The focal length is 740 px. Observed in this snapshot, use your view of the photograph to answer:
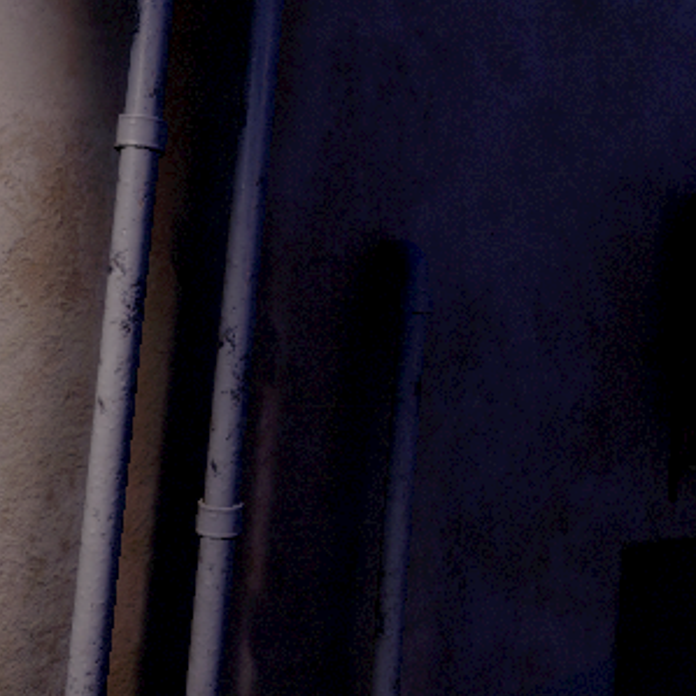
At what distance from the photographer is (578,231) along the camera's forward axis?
200cm

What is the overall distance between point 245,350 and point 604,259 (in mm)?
1239

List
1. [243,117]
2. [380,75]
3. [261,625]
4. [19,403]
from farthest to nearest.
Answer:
[380,75], [261,625], [243,117], [19,403]

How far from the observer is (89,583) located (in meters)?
1.11

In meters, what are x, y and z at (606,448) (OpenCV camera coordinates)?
(0.71, 0.27, 2.12)

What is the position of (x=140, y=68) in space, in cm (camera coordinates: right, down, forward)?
(-32, -43, 110)

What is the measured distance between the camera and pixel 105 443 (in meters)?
1.10

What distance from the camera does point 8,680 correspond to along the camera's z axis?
3.81ft

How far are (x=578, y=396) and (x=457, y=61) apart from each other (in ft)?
3.06

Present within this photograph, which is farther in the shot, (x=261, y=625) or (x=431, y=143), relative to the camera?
(x=431, y=143)

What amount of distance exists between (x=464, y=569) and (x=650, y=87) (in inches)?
58.4

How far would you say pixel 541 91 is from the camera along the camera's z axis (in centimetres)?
187

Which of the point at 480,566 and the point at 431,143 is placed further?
the point at 480,566

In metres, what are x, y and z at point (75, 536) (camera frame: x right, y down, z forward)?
(-0.44, 0.30, 1.21)

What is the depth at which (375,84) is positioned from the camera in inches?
60.5

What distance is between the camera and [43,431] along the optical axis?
3.82 feet

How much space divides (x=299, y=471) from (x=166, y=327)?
40cm

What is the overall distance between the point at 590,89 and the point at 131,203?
142 cm

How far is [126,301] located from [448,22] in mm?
1039

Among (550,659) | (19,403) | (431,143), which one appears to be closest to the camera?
(19,403)

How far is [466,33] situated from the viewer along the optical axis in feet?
5.57

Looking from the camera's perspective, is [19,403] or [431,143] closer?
[19,403]

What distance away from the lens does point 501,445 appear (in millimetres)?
1845
